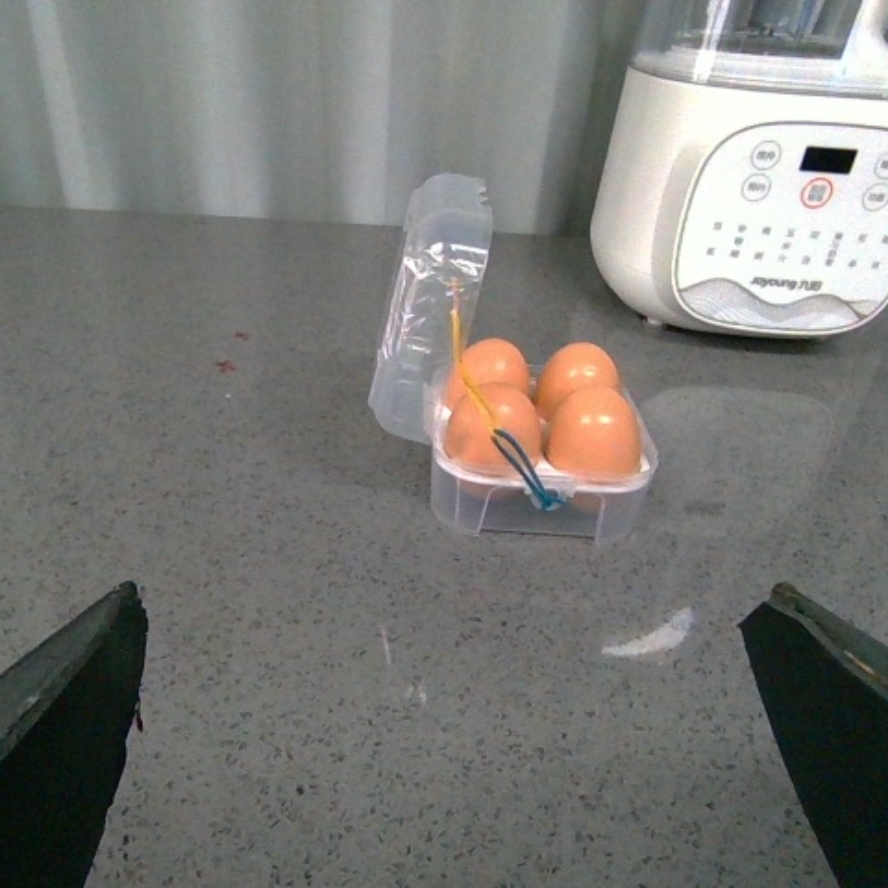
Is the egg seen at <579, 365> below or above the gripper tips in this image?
above
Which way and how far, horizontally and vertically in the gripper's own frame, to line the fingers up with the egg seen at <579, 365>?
0.087 m right, then 0.069 m down
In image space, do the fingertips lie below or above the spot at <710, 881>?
above
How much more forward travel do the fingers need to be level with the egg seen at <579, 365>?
0.249 m
